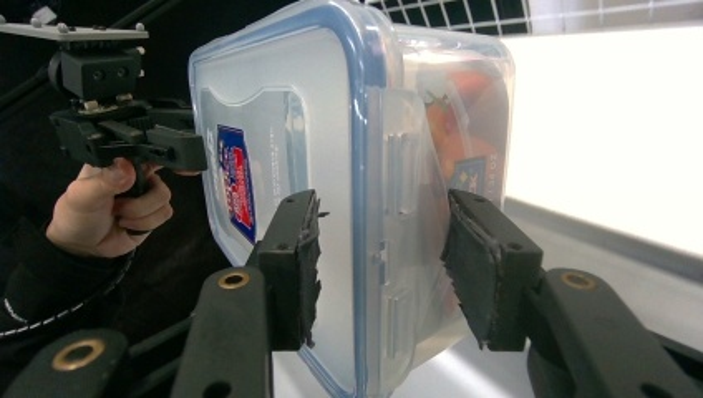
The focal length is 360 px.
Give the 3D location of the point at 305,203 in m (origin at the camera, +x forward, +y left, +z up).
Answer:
(0.093, 0.012, -0.001)

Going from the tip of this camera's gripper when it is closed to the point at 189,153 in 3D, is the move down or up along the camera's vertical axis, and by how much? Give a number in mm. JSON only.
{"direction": "up", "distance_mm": 35}

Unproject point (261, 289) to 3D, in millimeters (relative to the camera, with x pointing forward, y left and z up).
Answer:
(65, 16, -16)

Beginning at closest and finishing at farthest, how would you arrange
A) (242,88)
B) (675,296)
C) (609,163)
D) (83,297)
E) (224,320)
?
(224,320), (242,88), (675,296), (83,297), (609,163)

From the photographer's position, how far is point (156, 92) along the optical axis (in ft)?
3.63

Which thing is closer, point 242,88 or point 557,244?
point 242,88

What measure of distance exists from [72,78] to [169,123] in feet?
0.22

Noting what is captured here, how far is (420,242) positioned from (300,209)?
0.03 m

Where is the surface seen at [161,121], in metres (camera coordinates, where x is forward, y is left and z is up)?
(0.280, 0.148, 0.060)

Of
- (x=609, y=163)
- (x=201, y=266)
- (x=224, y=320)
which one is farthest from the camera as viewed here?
(x=201, y=266)

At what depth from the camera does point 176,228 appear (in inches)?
47.78

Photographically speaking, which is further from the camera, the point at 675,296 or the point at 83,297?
the point at 83,297

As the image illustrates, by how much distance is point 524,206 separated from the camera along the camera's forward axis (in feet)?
1.30

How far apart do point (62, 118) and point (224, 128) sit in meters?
0.13

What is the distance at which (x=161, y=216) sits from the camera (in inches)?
12.12

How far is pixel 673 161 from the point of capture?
1.167 ft

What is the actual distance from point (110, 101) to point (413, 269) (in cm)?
28.4

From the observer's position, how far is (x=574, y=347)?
54 millimetres

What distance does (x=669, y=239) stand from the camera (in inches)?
11.96

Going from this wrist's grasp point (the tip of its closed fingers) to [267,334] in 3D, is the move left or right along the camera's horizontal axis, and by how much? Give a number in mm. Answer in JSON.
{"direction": "left", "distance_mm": 22}

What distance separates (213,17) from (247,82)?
1120mm

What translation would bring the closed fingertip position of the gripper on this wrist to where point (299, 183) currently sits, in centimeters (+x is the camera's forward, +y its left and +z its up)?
(2.3, 2.8, 1.2)

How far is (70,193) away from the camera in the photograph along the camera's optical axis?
0.26 meters

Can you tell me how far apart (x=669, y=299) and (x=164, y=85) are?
1240 millimetres

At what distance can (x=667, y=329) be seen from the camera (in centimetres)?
26.1

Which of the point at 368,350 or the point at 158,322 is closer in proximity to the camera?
the point at 368,350

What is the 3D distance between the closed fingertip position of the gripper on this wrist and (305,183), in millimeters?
32
